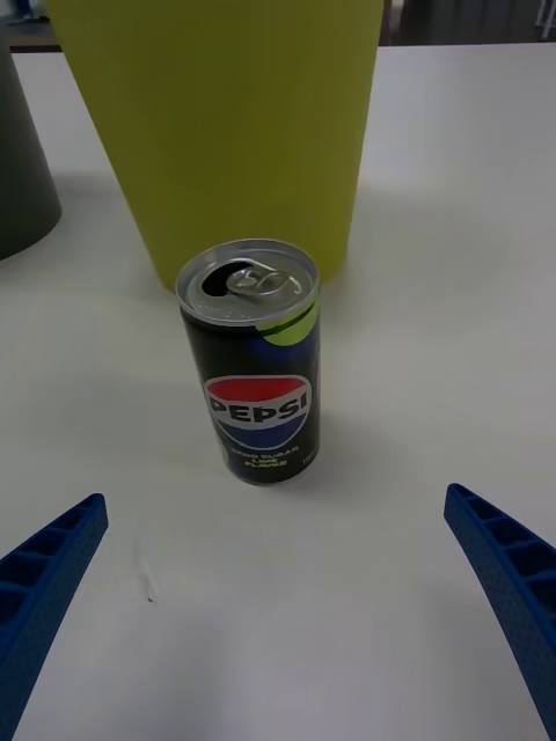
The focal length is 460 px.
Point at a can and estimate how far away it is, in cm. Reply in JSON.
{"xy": [251, 328], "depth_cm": 14.9}
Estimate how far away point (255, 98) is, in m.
0.217
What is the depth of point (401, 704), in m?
0.150
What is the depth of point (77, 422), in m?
0.253
